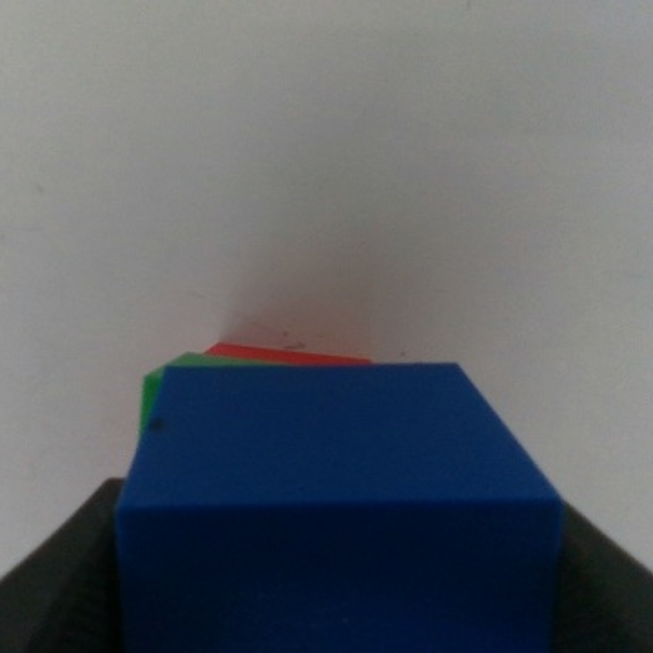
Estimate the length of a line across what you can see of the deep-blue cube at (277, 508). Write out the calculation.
Actual size ≈ 5.2 cm
Endpoints: (118, 509), (561, 507)
Apparent size = √((561 − 118)² + (509 − 507)²) = 443 px
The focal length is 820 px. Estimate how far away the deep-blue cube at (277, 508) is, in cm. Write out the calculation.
Depth = focal length × actual size / apparent size = 820 × 5.2 / 443 = 9.6 cm
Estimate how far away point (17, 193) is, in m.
0.247
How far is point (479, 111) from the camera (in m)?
0.243
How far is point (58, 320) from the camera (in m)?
0.251
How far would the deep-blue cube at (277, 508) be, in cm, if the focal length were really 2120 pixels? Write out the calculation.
Depth = focal length × actual size / apparent size = 2120 × 5.2 / 443 = 24.9 cm
